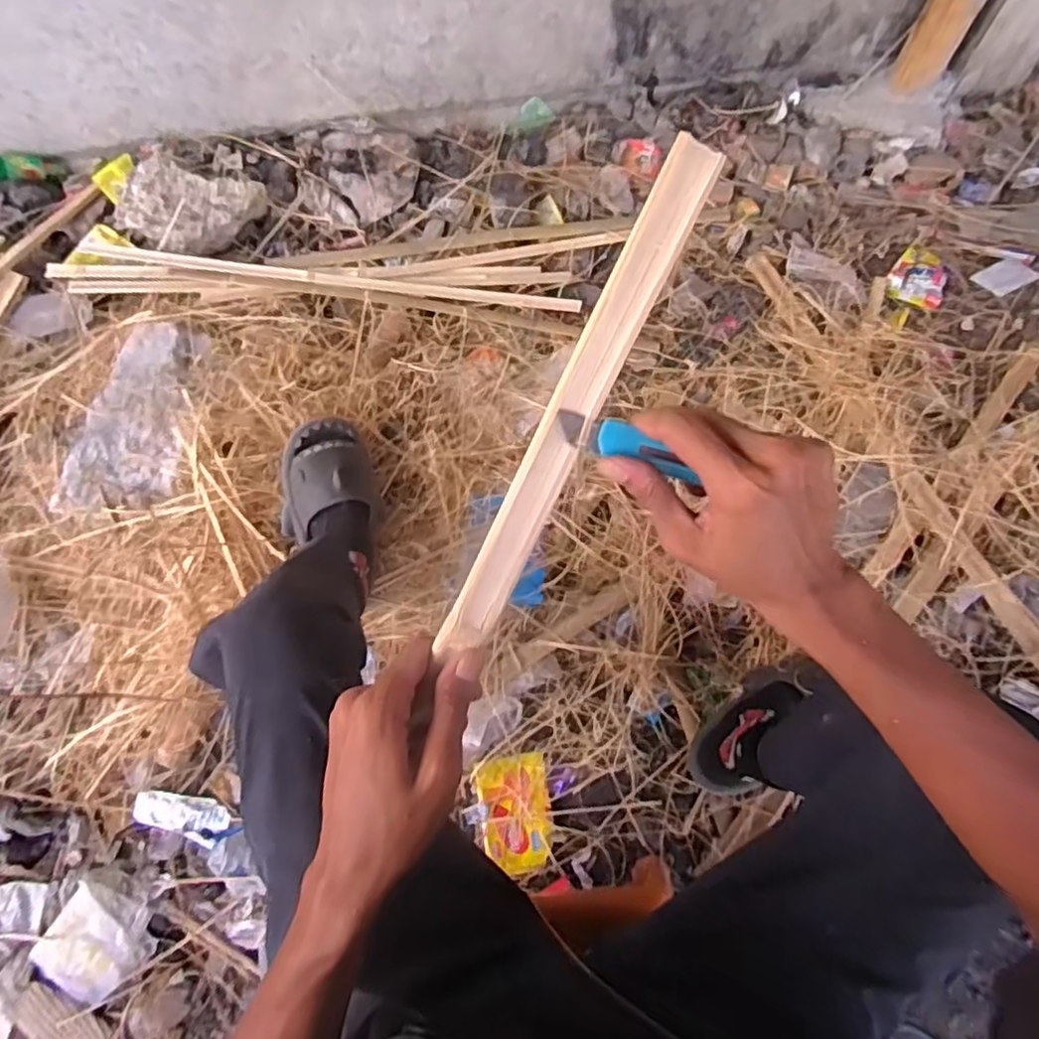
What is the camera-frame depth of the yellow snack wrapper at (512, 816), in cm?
91.6
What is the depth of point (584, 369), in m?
0.347
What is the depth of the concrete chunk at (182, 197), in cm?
122.6
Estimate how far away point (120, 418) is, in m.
1.021
